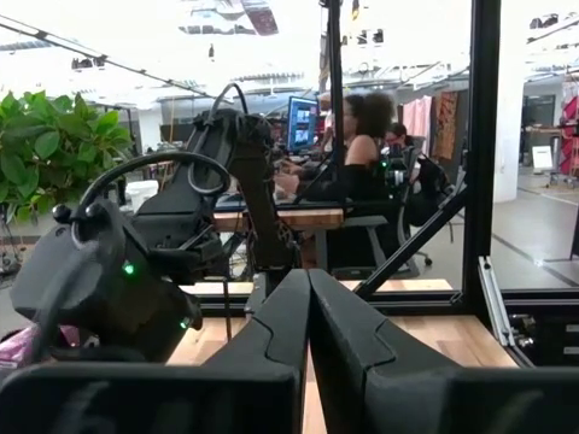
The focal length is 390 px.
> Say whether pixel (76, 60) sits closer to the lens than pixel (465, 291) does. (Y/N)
N
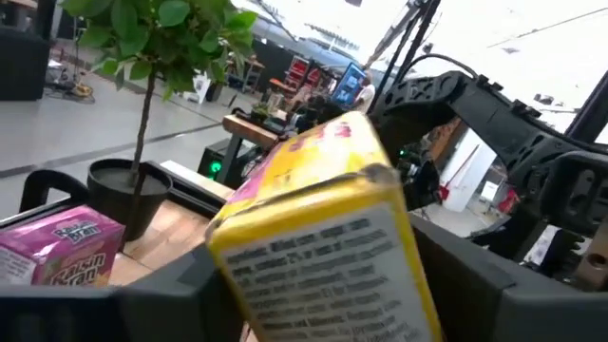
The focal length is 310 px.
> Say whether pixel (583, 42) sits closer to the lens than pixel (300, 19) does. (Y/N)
Y
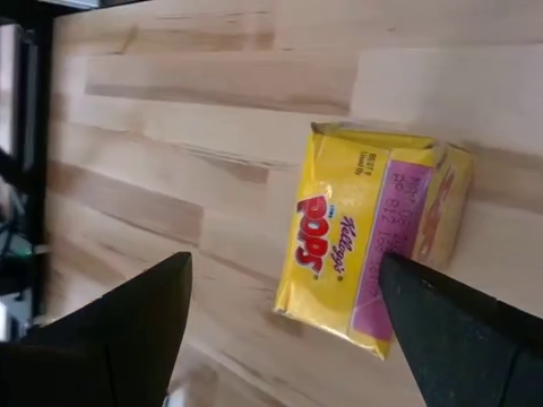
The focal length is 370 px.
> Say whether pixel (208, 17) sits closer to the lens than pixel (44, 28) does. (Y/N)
Y
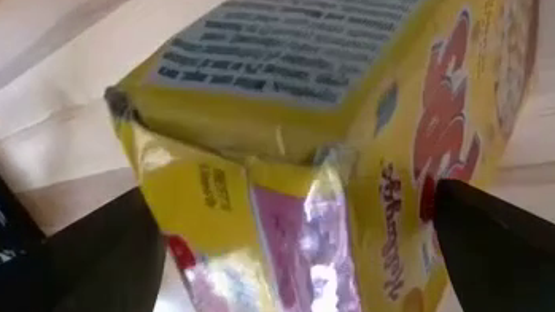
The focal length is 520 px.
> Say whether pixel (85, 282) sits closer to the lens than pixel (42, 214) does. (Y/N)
Y
